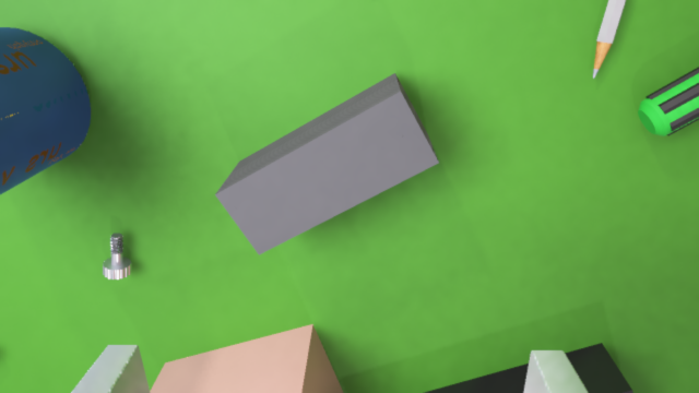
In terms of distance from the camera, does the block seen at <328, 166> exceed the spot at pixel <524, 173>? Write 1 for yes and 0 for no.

0

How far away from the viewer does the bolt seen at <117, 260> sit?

Around 271 mm

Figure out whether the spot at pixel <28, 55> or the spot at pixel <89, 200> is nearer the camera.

The spot at pixel <28, 55>

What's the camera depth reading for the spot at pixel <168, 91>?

Around 244 mm

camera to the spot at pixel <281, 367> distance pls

Around 268 mm

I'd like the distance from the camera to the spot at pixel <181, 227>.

Around 273 mm

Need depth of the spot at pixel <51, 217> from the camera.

Around 273 mm

